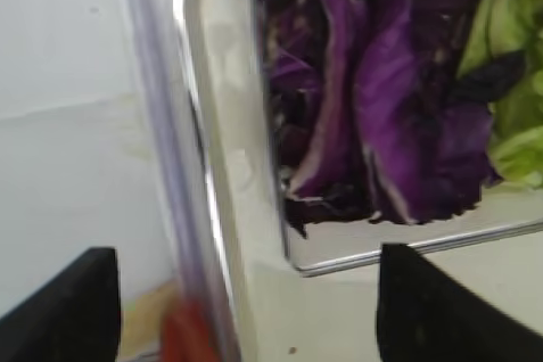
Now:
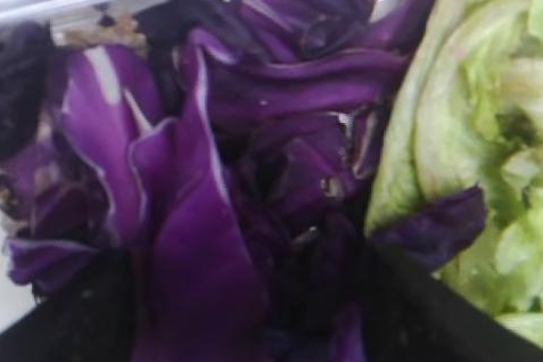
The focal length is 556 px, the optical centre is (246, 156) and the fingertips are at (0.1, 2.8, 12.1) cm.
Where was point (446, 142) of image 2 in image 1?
[505, 27]
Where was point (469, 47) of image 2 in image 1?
out of view
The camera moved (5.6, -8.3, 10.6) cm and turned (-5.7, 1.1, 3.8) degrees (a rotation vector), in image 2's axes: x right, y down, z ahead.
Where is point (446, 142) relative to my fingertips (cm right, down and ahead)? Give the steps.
Same point in image 1: (505, 27)
Lens distortion: small
Without the rotation = (505, 27) rotated by (5.7, -1.1, -3.8) degrees = (489, -49)
Parallax in y = -49 - 142 = -191 px
Pixels from centre = -49 - 156 = -205 px
Depth = (focal length * move down - pixels from centre * move ahead) / parallax = (556 * (-8.3) - (-205) * 10.6) / (-191) = (-4614.8 - (-2173)) / (-191) = -2441.8 / (-191) = 12.8 cm
Right of the camera = (x - centre x) * depth / focal length = (446 - 246) * 12.8 / 556 = 4.6 cm
Down from the camera = (y - centre y) * depth / focal length = (142 - 156) * 12.8 / 556 = -0.3 cm
Offset = (right, down, depth) - fingertips = (4.6, -0.3, 12.8) - (0.1, 2.8, 12.1) = (4.5, -3.1, 0.7) cm
If I closed now, would that point be between the fingertips? no
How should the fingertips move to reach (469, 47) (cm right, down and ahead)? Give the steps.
Same point in image 1: out of view, so can't triangulate
Depth ≈ 12.5 cm
Right of the camera = (x - centre x) * depth / focal length = (469 - 246) * 12.5 / 556 = 5.0 cm
Down from the camera = (y - centre y) * depth / focal length = (47 - 156) * 12.5 / 556 = -2.5 cm
Offset = (right, down, depth) - fingertips = (5.0, -2.5, 12.5) - (0.1, 2.8, 12.1) = (4.9, -5.3, 0.4) cm
If I closed now, would that point be between the fingertips? no
